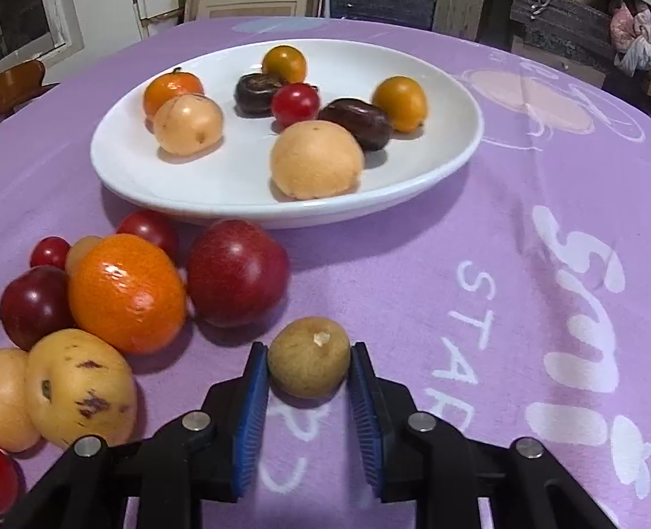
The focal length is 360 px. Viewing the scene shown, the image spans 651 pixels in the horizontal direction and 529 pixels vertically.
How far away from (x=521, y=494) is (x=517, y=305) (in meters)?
0.112

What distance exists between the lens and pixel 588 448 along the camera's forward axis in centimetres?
10.2

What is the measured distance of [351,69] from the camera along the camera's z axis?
11.25 inches

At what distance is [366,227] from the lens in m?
0.181

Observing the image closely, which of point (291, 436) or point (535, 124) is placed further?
point (535, 124)

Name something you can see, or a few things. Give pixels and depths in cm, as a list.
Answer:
- small round tan-brown fruit [309, 365]: 11.0 cm

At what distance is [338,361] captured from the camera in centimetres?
11.3

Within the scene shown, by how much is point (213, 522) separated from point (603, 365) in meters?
0.172

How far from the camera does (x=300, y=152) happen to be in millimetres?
162

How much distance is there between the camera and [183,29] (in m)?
0.555

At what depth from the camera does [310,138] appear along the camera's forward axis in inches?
6.38

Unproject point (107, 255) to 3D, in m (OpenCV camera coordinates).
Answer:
(-0.075, -0.003, 0.107)

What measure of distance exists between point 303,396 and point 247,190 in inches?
4.52

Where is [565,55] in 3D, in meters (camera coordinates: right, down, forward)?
(0.803, -0.686, 0.834)

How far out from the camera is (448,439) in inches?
2.81

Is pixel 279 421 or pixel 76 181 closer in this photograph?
pixel 279 421

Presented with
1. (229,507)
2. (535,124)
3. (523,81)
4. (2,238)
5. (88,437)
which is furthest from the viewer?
(523,81)

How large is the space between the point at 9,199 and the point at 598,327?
1.354 feet
